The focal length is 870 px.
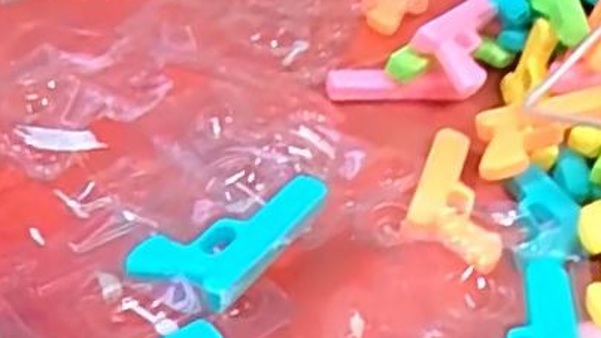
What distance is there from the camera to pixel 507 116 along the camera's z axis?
0.606 metres

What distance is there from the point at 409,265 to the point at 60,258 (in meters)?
0.206

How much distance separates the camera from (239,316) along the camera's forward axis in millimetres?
479

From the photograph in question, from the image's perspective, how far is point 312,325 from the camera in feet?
1.566

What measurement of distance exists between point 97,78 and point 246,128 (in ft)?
0.427

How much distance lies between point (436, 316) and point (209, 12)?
1.177 feet

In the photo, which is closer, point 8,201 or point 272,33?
point 8,201

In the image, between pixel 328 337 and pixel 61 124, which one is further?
pixel 61 124

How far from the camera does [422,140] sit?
0.632 metres

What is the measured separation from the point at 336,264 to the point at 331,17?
284 mm

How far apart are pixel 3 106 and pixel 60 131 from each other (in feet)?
0.148

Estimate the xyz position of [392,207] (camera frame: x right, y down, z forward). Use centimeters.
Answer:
(5.7, 2.4, 54.4)

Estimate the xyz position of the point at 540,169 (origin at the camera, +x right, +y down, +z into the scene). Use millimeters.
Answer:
(158, 0, 591)

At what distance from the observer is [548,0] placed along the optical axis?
2.281ft

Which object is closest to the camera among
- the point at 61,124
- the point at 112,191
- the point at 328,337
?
the point at 328,337

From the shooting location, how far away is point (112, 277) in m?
0.492

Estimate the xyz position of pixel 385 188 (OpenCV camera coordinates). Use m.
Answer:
(0.053, 0.012, 0.555)

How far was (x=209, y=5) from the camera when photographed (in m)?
0.738

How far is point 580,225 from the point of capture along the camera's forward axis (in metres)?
0.541

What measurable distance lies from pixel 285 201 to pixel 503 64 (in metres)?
0.280

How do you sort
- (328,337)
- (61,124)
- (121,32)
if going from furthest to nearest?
(121,32), (61,124), (328,337)

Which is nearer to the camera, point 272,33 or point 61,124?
point 61,124

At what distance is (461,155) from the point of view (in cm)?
60.0
